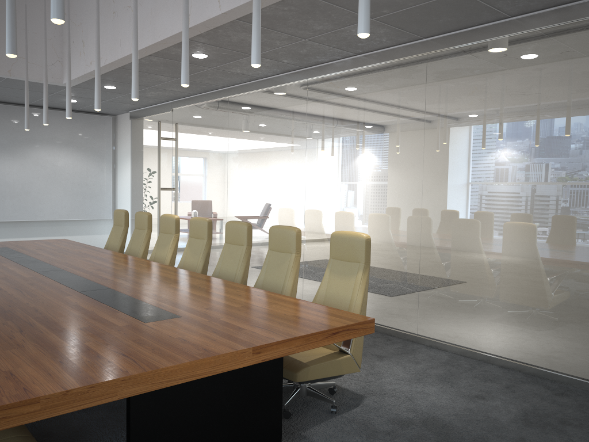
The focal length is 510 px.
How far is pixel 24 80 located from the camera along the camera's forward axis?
333 inches

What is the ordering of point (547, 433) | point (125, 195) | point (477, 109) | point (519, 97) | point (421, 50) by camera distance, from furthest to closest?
point (125, 195) > point (421, 50) > point (477, 109) > point (519, 97) > point (547, 433)

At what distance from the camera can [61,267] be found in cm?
535

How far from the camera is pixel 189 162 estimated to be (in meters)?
9.83

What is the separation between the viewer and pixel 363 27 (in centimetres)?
284

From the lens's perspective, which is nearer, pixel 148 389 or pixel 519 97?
pixel 148 389

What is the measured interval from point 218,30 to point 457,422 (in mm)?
4534

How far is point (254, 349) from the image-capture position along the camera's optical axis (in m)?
2.80

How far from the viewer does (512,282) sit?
16.8 feet

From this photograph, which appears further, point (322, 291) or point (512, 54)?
point (512, 54)

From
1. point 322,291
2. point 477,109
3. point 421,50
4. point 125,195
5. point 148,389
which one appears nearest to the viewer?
point 148,389

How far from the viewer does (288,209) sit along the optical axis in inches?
302

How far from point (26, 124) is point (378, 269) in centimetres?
594

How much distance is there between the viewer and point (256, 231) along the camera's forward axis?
326 inches

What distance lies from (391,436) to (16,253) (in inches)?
202

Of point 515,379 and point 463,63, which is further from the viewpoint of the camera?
point 463,63

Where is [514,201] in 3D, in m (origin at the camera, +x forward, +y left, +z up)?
(5.09, -2.20, 0.19)

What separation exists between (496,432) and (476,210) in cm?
237

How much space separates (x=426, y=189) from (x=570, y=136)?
1.61m

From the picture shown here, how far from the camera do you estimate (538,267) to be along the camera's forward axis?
4.93 m

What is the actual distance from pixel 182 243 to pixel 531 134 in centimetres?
697

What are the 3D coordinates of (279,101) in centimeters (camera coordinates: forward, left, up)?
(778, 23, 182)

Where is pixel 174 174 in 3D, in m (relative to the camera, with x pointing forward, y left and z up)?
(10.29, 2.42, 0.95)
